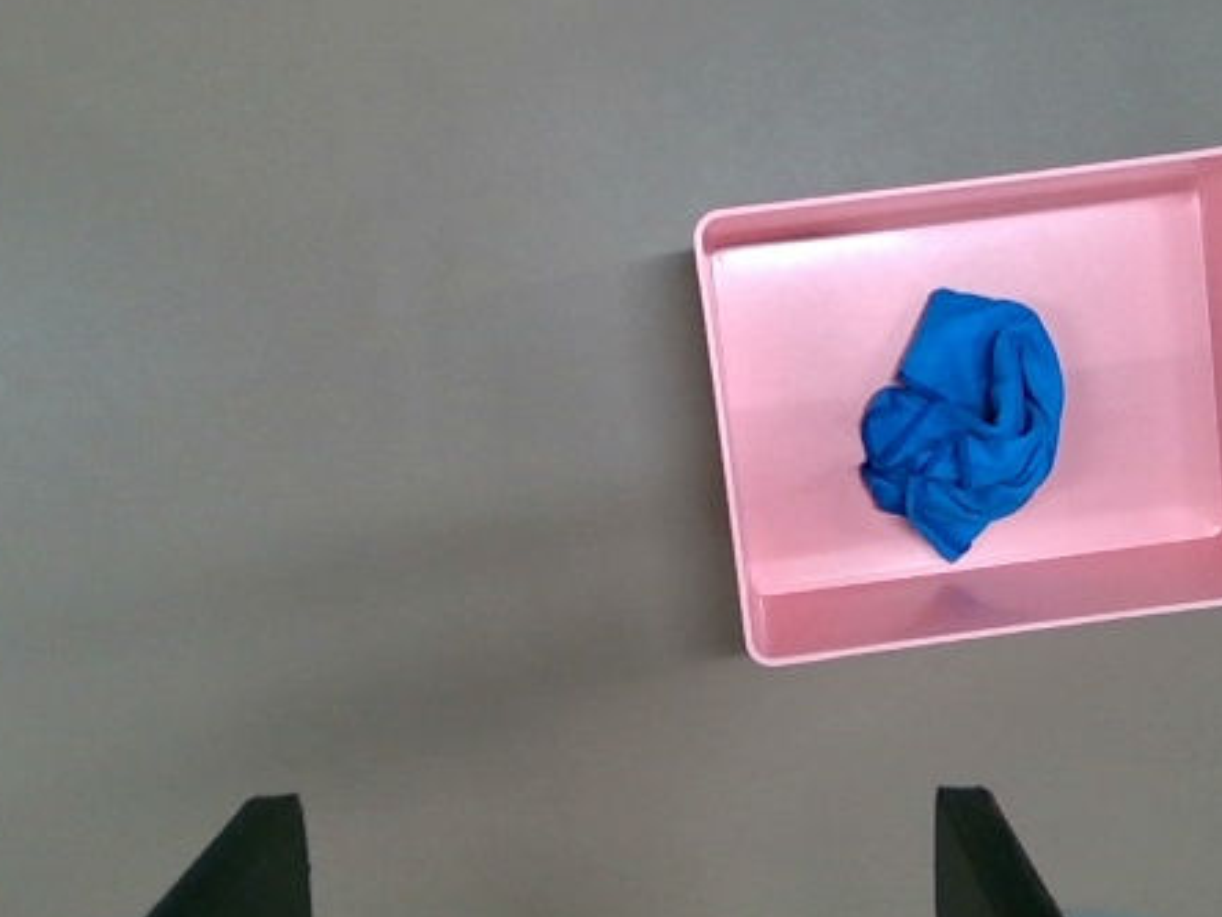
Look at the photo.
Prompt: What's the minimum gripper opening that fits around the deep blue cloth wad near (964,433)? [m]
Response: 0.101 m

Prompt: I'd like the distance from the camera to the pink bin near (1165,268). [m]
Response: 0.646 m

